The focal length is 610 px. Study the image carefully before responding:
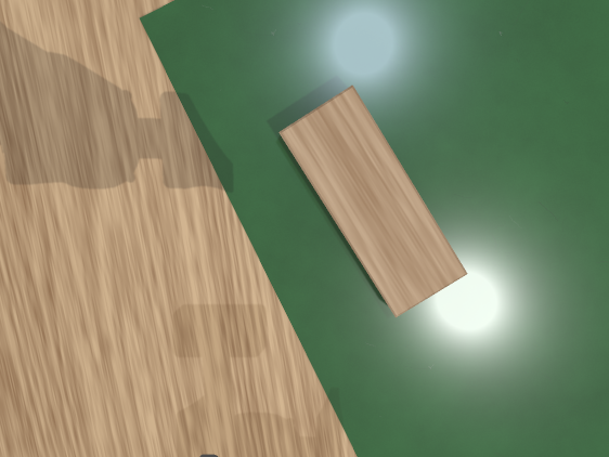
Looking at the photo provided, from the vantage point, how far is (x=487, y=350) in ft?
1.320

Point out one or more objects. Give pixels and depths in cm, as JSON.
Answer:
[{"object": "block", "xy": [373, 201], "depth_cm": 36.5}]

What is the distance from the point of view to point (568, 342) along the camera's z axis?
401mm

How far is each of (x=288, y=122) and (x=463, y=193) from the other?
11.9cm

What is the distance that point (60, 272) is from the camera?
40.0 cm

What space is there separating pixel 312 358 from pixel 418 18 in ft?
0.741

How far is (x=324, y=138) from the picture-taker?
36.1cm

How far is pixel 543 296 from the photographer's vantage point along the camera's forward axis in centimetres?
39.8

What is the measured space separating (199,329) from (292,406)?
0.264ft

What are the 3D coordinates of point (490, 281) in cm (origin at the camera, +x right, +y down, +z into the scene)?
(12.0, 3.4, 39.7)

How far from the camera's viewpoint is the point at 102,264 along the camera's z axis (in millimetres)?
400

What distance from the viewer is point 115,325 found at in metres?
0.404

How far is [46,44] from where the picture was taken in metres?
0.384

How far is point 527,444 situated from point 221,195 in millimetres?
263

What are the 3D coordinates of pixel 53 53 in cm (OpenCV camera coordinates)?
(-15.6, -10.9, 38.4)
